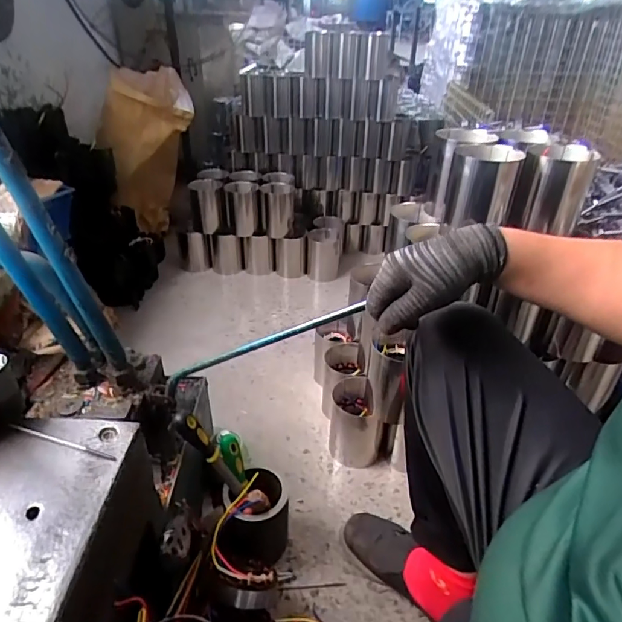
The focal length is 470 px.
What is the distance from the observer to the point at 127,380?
69.9cm

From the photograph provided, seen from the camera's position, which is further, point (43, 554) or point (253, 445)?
point (253, 445)

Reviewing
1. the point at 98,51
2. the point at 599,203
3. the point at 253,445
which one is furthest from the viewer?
the point at 98,51

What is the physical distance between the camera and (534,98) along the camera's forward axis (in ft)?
6.83

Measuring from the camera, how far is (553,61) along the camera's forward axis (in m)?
2.04

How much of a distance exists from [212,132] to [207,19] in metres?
0.59

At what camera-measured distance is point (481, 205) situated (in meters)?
0.87

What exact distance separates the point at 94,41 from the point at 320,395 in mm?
1593

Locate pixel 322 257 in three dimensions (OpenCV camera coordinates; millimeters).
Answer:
(42, -193, 1683)

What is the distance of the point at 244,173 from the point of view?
5.682 ft

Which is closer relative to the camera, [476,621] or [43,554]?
[476,621]

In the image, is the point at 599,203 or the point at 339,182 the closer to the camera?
the point at 599,203

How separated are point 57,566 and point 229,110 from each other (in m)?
2.15

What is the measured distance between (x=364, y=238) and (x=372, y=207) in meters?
0.13

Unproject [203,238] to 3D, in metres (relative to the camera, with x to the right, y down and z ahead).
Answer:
(-0.391, -0.263, 1.703)

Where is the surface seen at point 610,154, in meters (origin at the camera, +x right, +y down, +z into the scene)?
(1.405, -0.736, 2.191)

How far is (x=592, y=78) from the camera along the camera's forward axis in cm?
200.0

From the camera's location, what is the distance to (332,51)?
5.247 feet

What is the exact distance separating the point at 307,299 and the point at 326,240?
0.24m

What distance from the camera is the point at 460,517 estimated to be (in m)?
0.56

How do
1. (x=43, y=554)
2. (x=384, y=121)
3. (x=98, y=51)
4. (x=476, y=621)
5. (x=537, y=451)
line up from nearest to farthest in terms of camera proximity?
(x=476, y=621), (x=43, y=554), (x=537, y=451), (x=384, y=121), (x=98, y=51)

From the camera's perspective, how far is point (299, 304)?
1.61 m

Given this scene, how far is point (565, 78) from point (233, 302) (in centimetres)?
173.6
